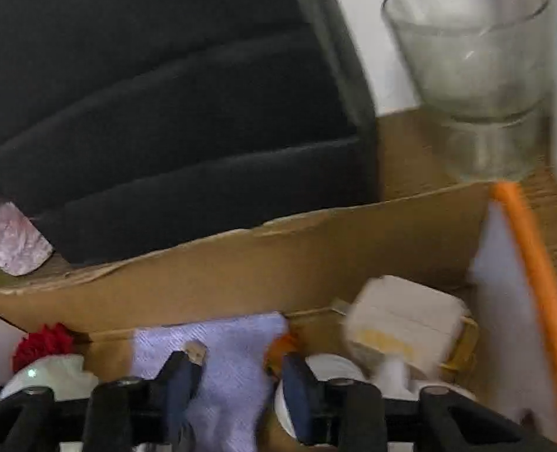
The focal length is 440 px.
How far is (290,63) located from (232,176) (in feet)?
0.261

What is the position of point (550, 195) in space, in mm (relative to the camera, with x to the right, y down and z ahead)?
(151, -20, 209)

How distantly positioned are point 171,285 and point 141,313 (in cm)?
4.0

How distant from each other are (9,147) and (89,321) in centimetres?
12.6

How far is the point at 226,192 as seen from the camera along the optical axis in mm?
248

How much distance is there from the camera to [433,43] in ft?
0.561

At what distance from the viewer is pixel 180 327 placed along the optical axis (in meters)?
0.235

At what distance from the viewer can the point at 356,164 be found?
21.4cm

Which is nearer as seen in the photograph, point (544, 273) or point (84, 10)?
point (544, 273)

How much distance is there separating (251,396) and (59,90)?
0.618 feet

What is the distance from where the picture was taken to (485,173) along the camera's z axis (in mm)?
222

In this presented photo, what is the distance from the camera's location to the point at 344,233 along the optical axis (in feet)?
0.562

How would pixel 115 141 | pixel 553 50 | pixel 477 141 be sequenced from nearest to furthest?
pixel 553 50 < pixel 477 141 < pixel 115 141

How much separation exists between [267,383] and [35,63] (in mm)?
204

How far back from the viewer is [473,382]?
158mm

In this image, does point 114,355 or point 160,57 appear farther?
point 114,355

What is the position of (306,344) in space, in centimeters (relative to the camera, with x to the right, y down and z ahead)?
(1.4, 5.6, 20.4)

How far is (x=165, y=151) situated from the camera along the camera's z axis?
0.769ft

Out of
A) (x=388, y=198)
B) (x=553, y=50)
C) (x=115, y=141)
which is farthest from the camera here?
(x=388, y=198)

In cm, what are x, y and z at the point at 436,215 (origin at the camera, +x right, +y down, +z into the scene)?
(6.1, -0.5, 16.0)

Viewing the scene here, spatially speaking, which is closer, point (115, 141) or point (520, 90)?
point (520, 90)

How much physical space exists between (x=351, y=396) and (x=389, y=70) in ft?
0.841

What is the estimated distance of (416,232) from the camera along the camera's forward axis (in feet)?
0.549
